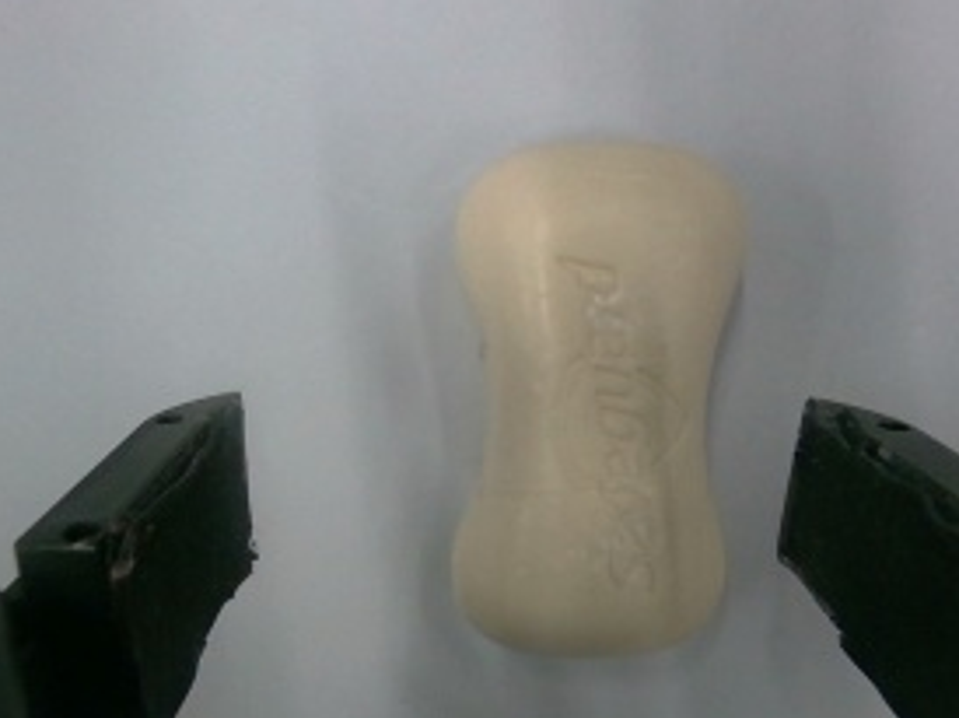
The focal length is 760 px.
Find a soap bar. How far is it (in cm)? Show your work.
Pixel: (593, 401)
Opposite edges: (594, 653), (599, 142)
Span in the image = sqrt((599 - 594)**2 + (653 - 142)**2) = 511 px
Physical span ~ 9.0 cm
Distance from the camera = focal length * physical span / span in the image = 760 * 9.0 / 511 = 13.4 cm
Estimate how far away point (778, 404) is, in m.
0.160
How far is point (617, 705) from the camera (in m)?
0.172
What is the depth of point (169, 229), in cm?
15.2
